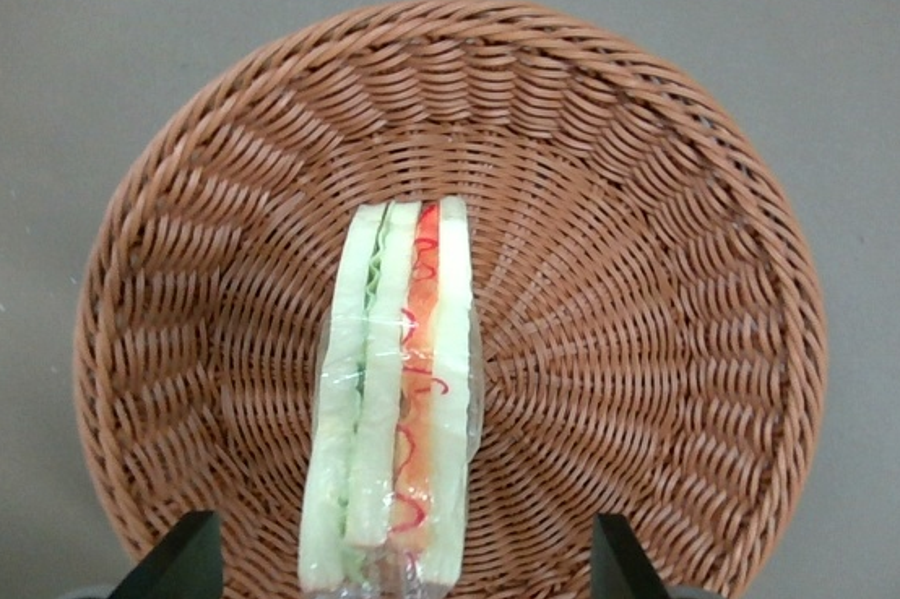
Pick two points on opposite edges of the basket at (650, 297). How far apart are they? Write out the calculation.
Real span ≈ 28.7 cm
Opposite edges: (77, 348), (824, 354)
Apparent span = √((824 - 77)² + (354 - 348)²) = 747 px
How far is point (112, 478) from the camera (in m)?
0.246
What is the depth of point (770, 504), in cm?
24.9
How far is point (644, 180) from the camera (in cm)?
26.4
